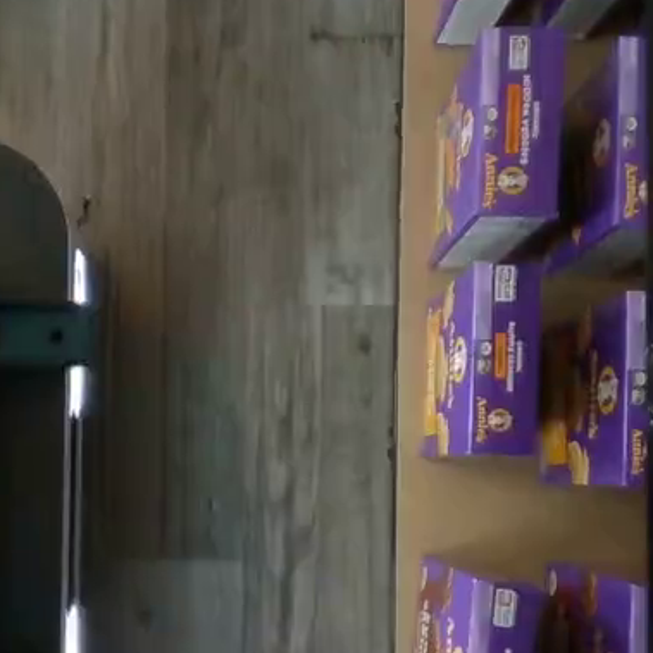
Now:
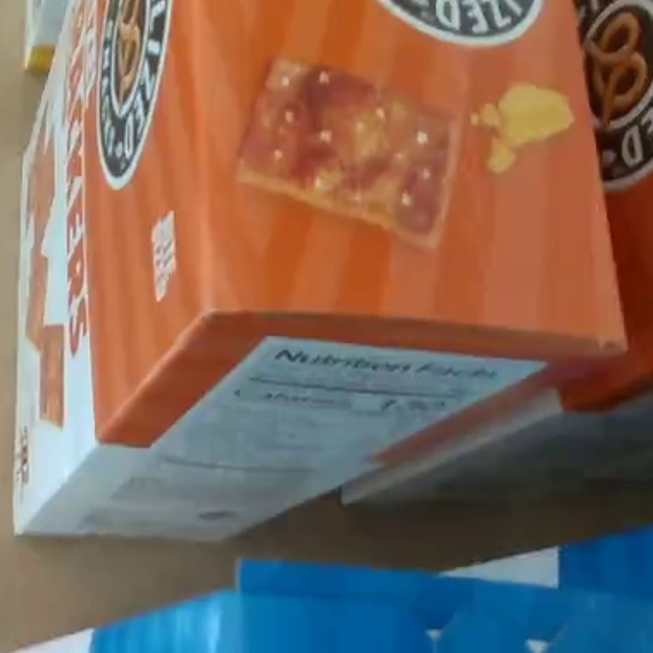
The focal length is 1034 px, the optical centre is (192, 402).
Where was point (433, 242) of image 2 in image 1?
out of view
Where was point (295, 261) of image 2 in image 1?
out of view
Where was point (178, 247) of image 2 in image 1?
out of view
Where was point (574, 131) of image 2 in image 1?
out of view
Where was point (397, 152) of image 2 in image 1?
out of view
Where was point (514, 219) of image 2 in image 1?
out of view
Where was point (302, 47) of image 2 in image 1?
out of view
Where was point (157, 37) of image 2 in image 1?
out of view
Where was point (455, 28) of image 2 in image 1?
out of view
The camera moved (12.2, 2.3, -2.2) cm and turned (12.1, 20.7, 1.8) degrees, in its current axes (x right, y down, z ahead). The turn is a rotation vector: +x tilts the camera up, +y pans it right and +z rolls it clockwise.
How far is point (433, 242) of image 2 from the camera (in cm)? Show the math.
In image 1: out of view, so can't triangulate
Depth by eye ≈ 15.9 cm
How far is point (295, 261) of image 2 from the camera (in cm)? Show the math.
In image 1: out of view, so can't triangulate
Depth by eye ≈ 15.2 cm
